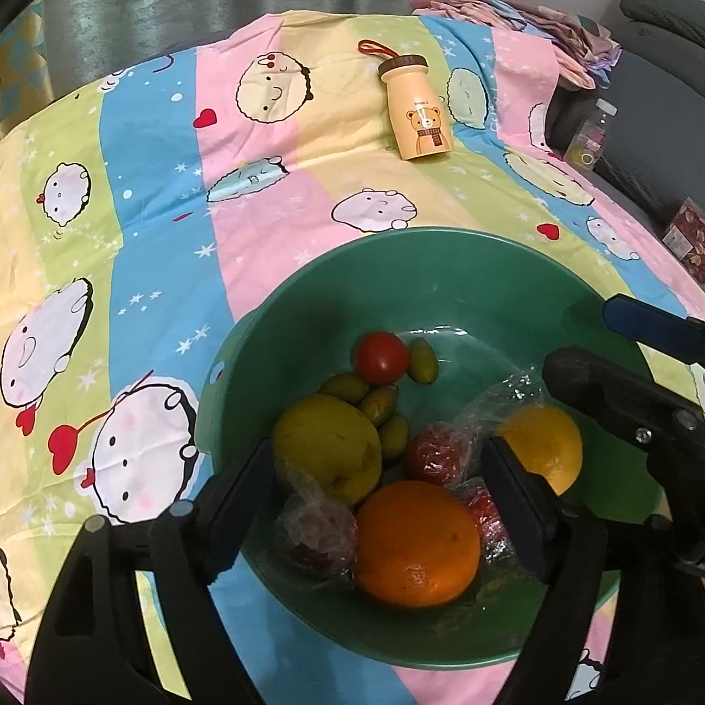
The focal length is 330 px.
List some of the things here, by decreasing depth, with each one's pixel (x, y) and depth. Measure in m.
1. clear plastic bottle: [585, 148], 0.445 m
2. orange bear bottle: [420, 121], 0.318 m
3. green plastic basin: [493, 307], 0.203 m
4. red cherry tomato: [381, 358], 0.195 m
5. plastic-wrapped red candy: [473, 493], 0.157 m
6. plastic-wrapped red candy: [441, 454], 0.156 m
7. orange fruit: [545, 438], 0.143 m
8. yellow-green round fruit: [324, 437], 0.140 m
9. orange fruit: [417, 546], 0.118 m
10. plastic-wrapped red candy: [317, 533], 0.103 m

